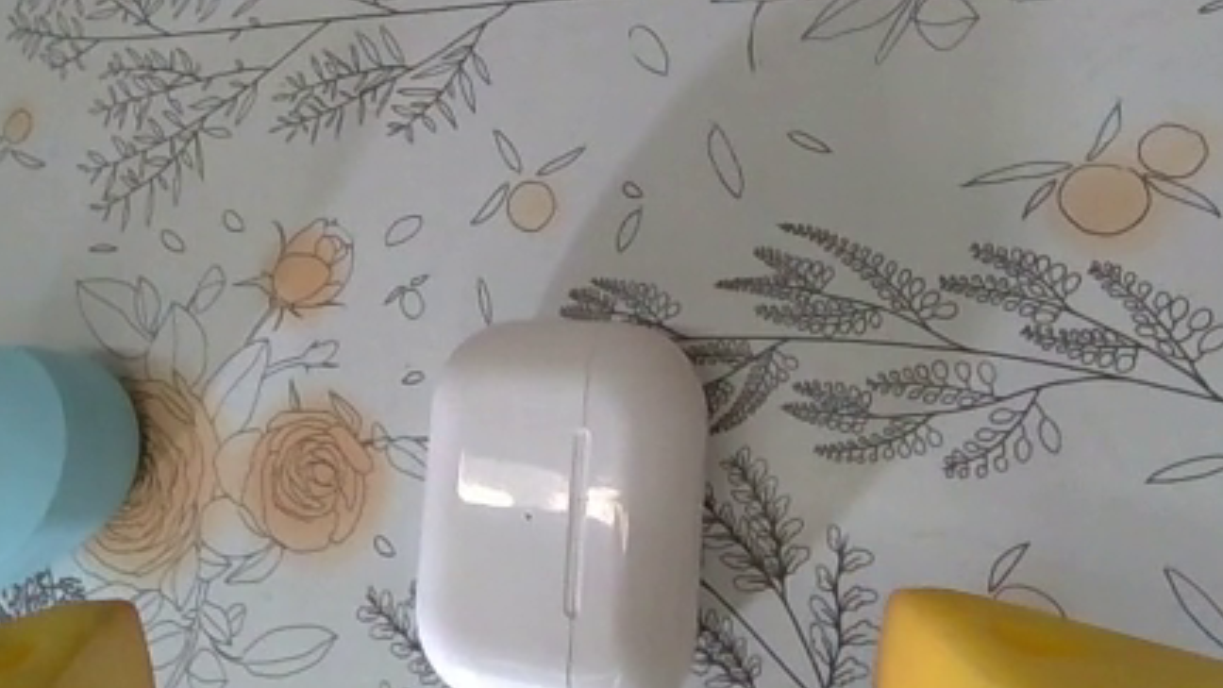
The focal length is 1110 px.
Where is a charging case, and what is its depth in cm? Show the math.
Pixel: (559, 556)
Endpoints: (424, 515), (701, 532)
Size in the image = √((701 − 424)² + (532 − 515)²) = 278 px
Physical size ≈ 4.2 cm
Depth = focal length × physical size ÷ size in the image = 1110 × 4.2 ÷ 278 = 16.8 cm
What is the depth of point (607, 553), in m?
0.16
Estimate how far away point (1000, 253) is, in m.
0.16
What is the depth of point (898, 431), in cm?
16.4
